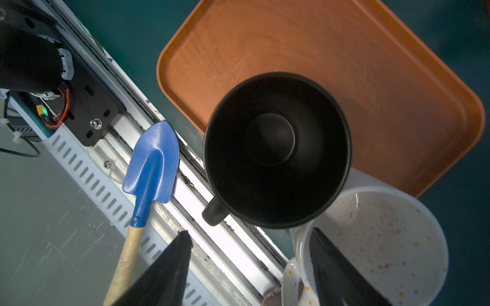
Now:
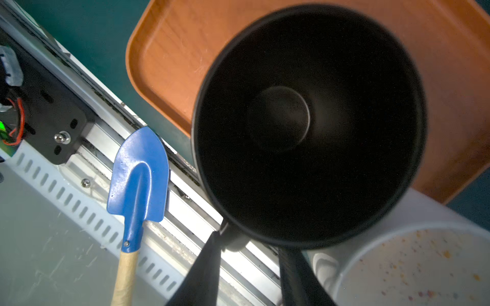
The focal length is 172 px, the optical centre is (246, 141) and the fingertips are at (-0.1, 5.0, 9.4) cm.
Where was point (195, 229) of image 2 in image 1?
[195, 216]
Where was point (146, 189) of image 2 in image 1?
[158, 173]
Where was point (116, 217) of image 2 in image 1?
[128, 197]
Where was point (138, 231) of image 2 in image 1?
[146, 209]
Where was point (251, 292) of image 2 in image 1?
[240, 280]
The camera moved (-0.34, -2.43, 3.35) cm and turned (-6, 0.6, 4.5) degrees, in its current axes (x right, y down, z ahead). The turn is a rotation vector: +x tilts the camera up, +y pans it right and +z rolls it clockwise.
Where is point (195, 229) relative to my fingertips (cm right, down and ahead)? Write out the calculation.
Match in image 1: (195, 216)
Lens distortion: small
Corrected for the turn = (195, 216) rotated by (6, -0.6, -4.5) degrees = (200, 199)
Shift in y = 199 − 229 = -30 px
Pixels from centre = 199 − 141 = 58 px
Depth = (focal length × move down − pixels from centre × move ahead) / shift = (172 × (-2.43) − 58 × 3.35) / (-30) = (-417.96 − 194.3) / (-30) = -612.26 / (-30) = 20.4 cm
Right of the camera ≈ -6.0 cm
Down from the camera ≈ 9.9 cm
Offset = (right, down, depth) − fingertips = (-6.0, 9.9, 20.4) − (-0.1, 5.0, 9.4) = (-5.9, 4.9, 11.0) cm
Between the fingers? no
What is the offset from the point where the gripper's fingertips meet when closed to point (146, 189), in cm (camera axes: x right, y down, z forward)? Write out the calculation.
Match in image 1: (158, 173)
Lens distortion: small
Corrected for the turn = (158, 173) rotated by (6, -0.6, -4.5) degrees = (159, 162)
Shift in y = 162 − 189 = -27 px
Pixels from centre = 162 − 141 = 21 px
Depth = (focal length × move down − pixels from centre × move ahead) / shift = (172 × (-2.43) − 21 × 3.35) / (-27) = (-417.96 − 70.35) / (-27) = -488.31 / (-27) = 18.1 cm
Right of the camera ≈ -10.5 cm
Down from the camera ≈ 4.7 cm
Offset = (right, down, depth) − fingertips = (-10.5, 4.7, 18.1) − (-0.1, 5.0, 9.4) = (-10.4, -0.3, 8.7) cm
Between the fingers? no
